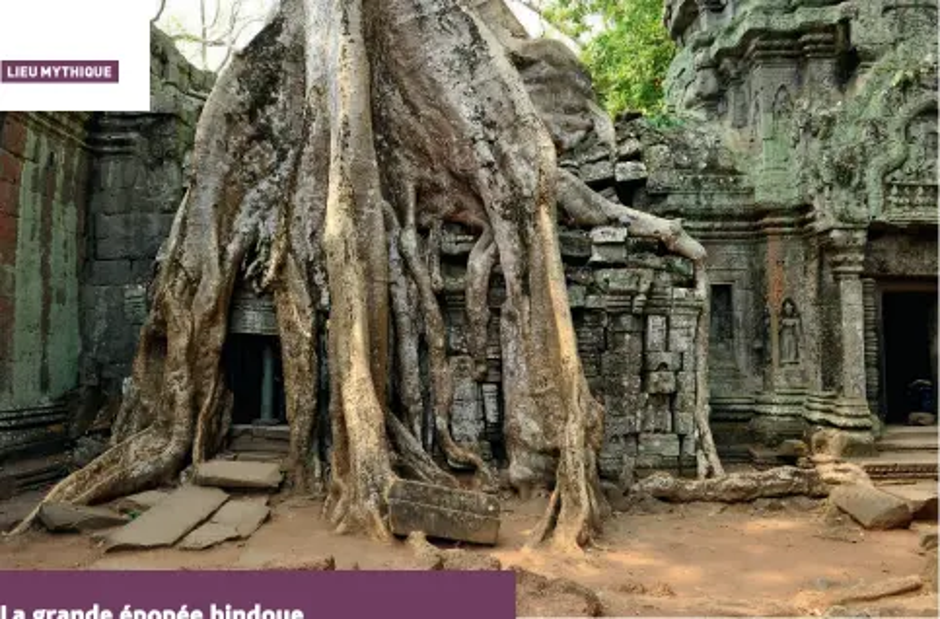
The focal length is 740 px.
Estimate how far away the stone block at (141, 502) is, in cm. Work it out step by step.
Endpoints: (116, 508), (167, 494)
True size ≈ 35.0 cm
Apparent size = √((167 − 116)² + (508 − 494)²) = 53 px
Depth = focal length × true size ÷ apparent size = 740 × 35.0 ÷ 53 = 488.7 cm
